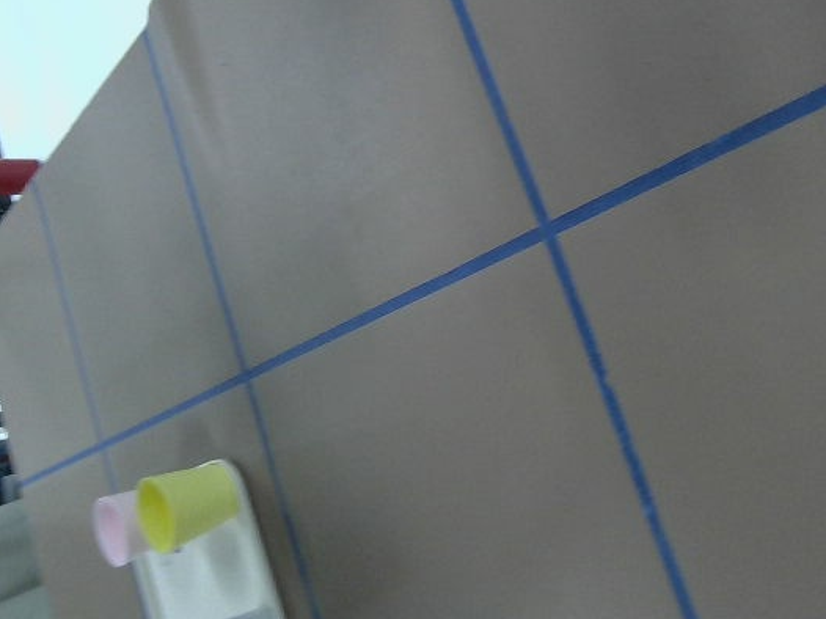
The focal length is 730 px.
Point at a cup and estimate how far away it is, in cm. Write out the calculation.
Location: (184, 503)
Edge pixels: (139, 519), (238, 496)
Span in pixels = sqrt((238 - 139)^2 + (519 - 496)^2) = 102 px
Actual span ≈ 10.1 cm
Distance from the camera = focal length * actual span / span in pixels = 730 * 10.1 / 102 = 72.3 cm
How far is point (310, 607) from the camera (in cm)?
69.7
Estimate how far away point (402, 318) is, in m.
0.571
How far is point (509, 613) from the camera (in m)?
0.527
